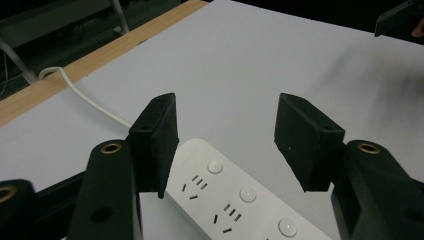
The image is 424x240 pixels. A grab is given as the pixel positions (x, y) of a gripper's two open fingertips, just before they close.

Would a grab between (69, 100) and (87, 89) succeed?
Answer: Yes

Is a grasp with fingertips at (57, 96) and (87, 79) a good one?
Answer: Yes

